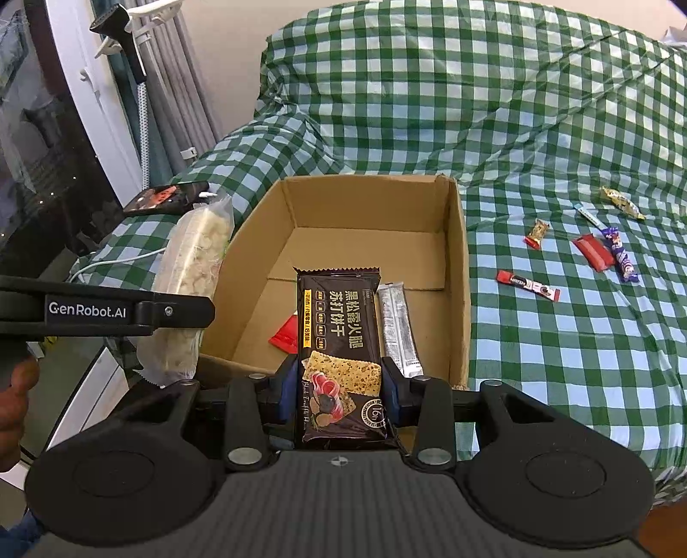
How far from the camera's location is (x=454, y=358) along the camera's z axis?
0.290 metres

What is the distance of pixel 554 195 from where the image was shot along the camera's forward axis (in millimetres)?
552

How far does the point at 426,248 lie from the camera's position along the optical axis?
470mm

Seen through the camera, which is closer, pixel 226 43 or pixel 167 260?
pixel 167 260

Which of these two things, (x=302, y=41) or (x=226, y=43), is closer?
(x=302, y=41)

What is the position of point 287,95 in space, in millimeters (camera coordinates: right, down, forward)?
(-135, -479, 698)

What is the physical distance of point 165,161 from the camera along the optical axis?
81.8cm

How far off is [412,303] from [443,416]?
1.113 ft

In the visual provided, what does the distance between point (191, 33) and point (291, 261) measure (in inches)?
38.33

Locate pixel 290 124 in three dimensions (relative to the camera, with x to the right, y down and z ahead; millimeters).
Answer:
(-115, -367, 657)

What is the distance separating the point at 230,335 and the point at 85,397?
0.949 m

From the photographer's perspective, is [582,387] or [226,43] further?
[226,43]

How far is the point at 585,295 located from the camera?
1.251 ft

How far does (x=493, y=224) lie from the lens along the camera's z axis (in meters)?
0.526

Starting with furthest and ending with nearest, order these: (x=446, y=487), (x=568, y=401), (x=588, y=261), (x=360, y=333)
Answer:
(x=588, y=261) → (x=568, y=401) → (x=360, y=333) → (x=446, y=487)

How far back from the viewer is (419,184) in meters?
0.440

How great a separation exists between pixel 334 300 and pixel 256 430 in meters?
0.094

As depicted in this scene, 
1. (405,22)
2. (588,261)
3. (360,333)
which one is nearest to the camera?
(360,333)

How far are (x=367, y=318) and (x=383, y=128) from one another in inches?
25.46

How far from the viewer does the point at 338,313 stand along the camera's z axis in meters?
0.150

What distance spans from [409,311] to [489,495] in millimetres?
359

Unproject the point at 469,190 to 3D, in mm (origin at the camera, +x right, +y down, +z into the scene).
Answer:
(269, -201, 612)

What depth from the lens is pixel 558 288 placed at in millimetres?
403
